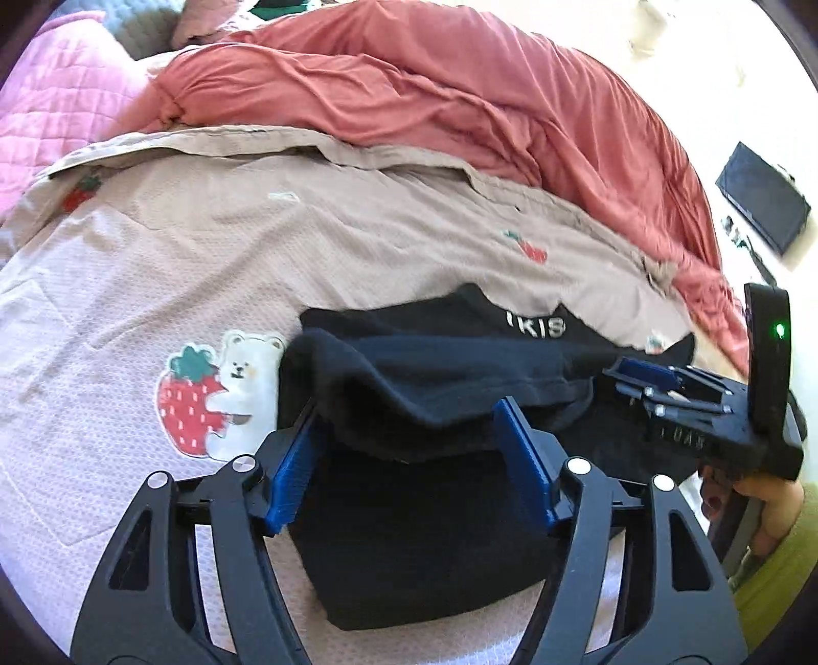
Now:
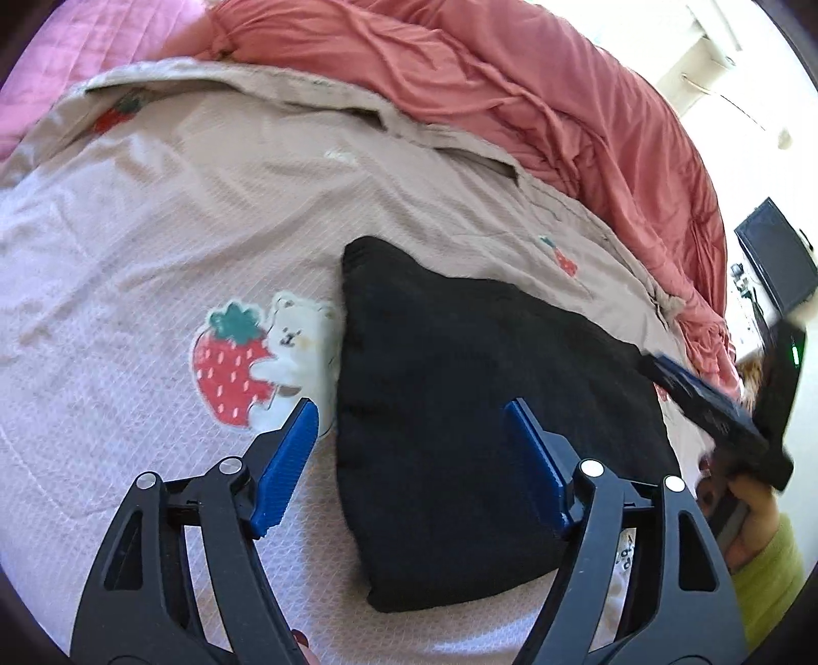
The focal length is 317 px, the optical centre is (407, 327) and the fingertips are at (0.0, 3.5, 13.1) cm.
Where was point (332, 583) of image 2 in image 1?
[292, 604]
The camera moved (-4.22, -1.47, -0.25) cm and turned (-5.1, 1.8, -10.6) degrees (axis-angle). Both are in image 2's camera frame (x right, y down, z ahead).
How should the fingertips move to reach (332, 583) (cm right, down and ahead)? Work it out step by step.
Match in image 1: (292, 604)
Lens distortion: too large to triangulate
Depth by eye ~ 11.1 cm
Right of the camera ~ -3.6 cm
Down from the camera ~ 12.3 cm
From the fingertips = (right, down, depth) - fingertips = (-3.6, 12.3, 11.1) - (0.0, 3.5, 13.1) = (-3.6, 8.8, -2.0) cm
If I closed now, would that point be between the fingertips? no
